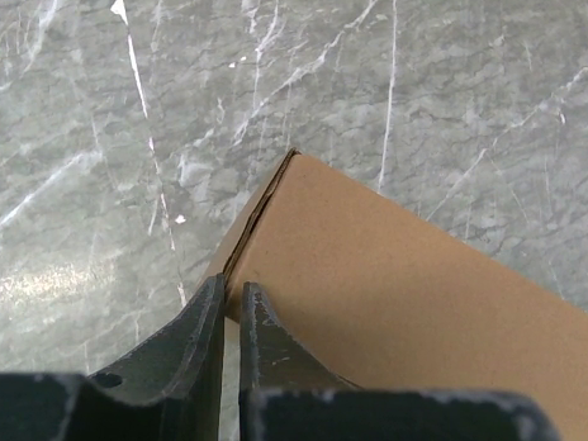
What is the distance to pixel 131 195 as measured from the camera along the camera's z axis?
1.070 ft

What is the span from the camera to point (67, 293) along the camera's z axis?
0.304m

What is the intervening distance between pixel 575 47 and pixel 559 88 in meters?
0.046

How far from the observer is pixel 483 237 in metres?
0.390

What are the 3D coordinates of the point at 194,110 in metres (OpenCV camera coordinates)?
(-0.071, -0.078, 0.349)

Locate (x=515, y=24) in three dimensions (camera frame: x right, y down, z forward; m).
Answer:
(0.188, -0.167, 0.440)

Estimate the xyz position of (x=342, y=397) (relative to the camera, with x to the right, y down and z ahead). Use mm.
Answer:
(3, 12, 33)

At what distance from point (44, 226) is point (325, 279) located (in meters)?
0.229

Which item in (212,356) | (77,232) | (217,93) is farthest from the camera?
(217,93)

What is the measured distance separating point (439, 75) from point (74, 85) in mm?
279

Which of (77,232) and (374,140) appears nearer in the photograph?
(77,232)

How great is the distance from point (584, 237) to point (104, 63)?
39.4cm

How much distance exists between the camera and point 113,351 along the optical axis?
305 millimetres

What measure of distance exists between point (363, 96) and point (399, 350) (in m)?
0.268

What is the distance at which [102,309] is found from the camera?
0.308m

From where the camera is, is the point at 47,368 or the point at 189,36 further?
the point at 189,36

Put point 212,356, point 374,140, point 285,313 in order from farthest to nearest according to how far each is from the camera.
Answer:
point 374,140 > point 285,313 > point 212,356

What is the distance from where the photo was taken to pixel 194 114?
1.145ft

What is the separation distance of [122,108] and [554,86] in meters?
0.355

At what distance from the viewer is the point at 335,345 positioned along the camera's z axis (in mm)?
152

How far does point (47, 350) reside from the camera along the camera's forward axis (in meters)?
0.294

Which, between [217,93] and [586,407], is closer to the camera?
[586,407]

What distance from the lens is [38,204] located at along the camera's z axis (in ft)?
1.015
